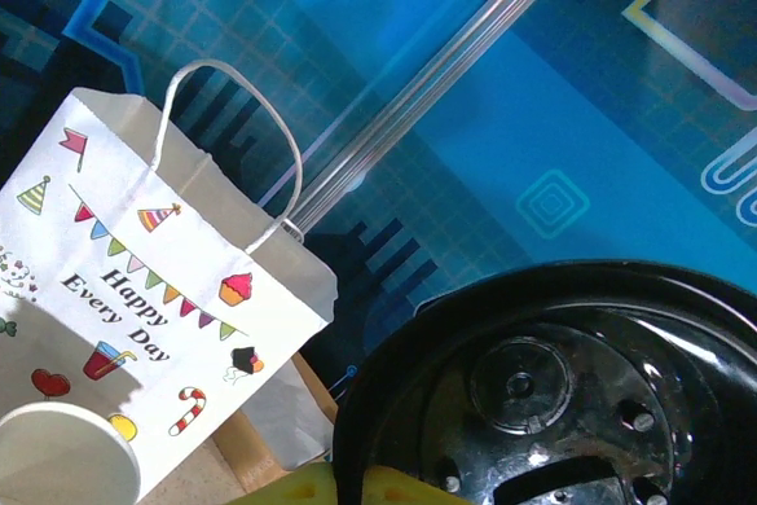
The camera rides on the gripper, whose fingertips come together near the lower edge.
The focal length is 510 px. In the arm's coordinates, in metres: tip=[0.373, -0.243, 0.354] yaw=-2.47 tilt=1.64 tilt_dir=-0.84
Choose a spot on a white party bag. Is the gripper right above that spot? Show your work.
White party bag: pixel (123, 288)
Going straight down, the gripper lands at: (349, 495)
Error right in the picture ≈ -0.078 m
Error up in the picture ≈ 0.243 m
Picture right, in the arm's axes = (cos(yaw), sin(yaw)) = (cos(-2.47), sin(-2.47)) = (-0.783, -0.622)
Picture up, in the arm's axes = (-sin(yaw), cos(yaw)) = (0.622, -0.783)
Move = error right × picture right + error up × picture up = -0.078 × (-0.783, -0.622) + 0.243 × (0.622, -0.783) = (0.212, -0.142) m
Target = tip + move = (0.373, -0.243) + (0.212, -0.142) = (0.585, -0.385) m
Length of the move = √(0.212² + (-0.142)²) = 0.255 m
Lined up (within 0.02 m)? 0.255 ≥ 0.02, so no
